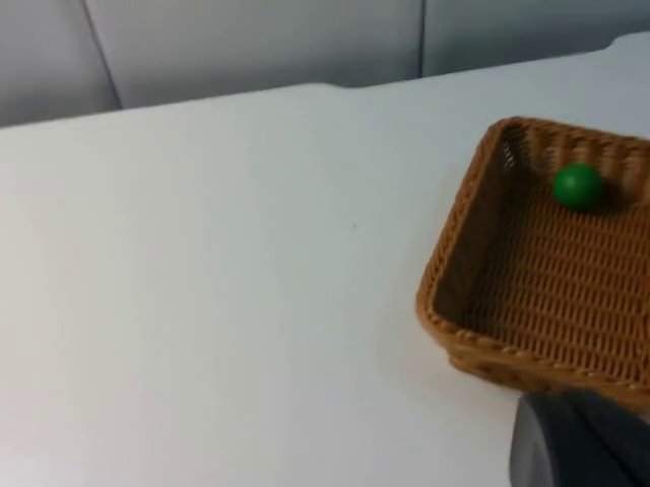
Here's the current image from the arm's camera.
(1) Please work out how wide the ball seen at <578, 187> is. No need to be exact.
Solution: Approx. 5cm
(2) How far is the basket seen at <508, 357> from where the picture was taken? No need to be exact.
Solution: Approx. 43cm
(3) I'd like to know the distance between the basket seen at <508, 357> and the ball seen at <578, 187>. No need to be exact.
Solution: Approx. 23cm
